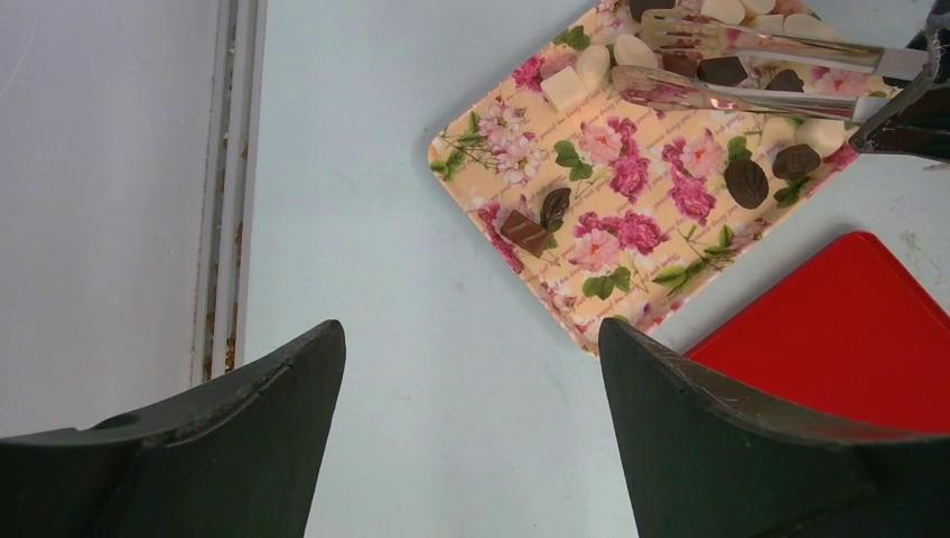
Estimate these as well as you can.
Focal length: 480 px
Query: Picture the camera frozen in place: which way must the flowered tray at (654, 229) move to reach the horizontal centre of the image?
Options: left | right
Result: left
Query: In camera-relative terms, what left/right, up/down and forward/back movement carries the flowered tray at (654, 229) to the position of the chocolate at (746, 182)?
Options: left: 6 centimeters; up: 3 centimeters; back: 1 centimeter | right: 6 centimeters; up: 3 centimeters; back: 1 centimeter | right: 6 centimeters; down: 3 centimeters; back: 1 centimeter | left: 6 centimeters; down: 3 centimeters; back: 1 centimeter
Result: right: 6 centimeters; up: 3 centimeters; back: 1 centimeter
